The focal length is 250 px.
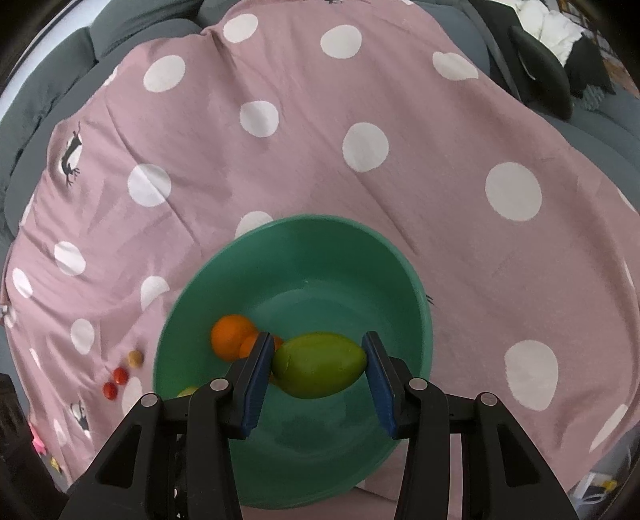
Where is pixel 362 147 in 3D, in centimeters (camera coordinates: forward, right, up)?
(28.7, 5.6, 16.4)

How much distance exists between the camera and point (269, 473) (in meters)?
0.13

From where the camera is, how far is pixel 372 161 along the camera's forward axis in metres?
0.28

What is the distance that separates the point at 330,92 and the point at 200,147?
203mm

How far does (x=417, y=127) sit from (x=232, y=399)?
320 millimetres

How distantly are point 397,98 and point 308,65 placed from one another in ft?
0.48

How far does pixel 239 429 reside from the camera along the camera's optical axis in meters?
0.06

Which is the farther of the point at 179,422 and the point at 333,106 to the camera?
the point at 333,106

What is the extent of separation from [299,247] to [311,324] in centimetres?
7.1

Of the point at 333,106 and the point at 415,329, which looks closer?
the point at 415,329

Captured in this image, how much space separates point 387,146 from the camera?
0.27 metres

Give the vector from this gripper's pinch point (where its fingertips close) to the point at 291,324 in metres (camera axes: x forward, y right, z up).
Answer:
(0.100, -0.027, -0.012)

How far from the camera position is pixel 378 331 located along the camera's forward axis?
18.8cm

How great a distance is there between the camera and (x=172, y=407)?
67 mm

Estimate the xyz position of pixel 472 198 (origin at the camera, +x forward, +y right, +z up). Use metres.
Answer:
(0.224, 0.169, 0.083)

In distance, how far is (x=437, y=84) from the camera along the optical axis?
21.7cm

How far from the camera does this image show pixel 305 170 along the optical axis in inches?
13.11

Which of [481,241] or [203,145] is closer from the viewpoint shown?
[481,241]

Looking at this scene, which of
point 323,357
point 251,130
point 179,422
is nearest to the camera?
point 179,422

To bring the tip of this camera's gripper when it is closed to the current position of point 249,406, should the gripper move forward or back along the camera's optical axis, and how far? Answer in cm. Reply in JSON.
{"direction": "back", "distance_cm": 5.7}

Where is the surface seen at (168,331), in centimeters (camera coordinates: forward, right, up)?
(18.2, -13.1, -5.0)

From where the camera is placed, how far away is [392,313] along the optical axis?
0.18 m

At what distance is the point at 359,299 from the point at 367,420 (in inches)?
3.99

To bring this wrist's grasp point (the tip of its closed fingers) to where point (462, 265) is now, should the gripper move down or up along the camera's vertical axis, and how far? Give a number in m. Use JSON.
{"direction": "up", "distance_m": 0.044}

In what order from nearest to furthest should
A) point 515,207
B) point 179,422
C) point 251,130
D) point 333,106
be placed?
point 179,422, point 515,207, point 333,106, point 251,130

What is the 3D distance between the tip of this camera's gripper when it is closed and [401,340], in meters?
0.07

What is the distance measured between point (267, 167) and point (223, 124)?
0.327ft
